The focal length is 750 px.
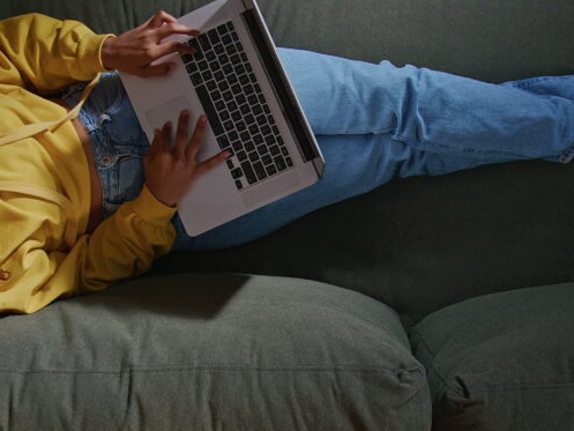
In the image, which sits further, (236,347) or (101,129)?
(101,129)

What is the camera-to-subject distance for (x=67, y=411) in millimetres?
1080

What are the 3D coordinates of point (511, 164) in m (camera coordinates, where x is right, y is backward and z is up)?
(0.42, -1.43, 0.10)

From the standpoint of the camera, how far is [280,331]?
1.15 meters

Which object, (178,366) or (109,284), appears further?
(109,284)

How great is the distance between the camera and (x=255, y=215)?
1.37 metres

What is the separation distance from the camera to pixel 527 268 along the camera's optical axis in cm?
144

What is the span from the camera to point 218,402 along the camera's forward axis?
108 centimetres

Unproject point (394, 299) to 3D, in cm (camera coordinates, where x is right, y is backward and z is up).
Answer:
(21, -145, -16)

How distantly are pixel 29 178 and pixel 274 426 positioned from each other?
1.88 feet

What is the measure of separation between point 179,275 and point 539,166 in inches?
27.8

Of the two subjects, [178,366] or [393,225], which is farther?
[393,225]

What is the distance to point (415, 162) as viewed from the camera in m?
1.40

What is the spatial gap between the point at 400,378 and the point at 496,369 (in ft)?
0.48

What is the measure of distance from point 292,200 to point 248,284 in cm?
17

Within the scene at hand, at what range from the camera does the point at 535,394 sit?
1.09 metres

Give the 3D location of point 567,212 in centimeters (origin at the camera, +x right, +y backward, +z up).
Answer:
(53, -143, 1)

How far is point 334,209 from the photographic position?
1.45 meters

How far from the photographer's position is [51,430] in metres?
1.07

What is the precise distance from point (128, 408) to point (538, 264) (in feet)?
2.67

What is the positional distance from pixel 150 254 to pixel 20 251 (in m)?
0.22
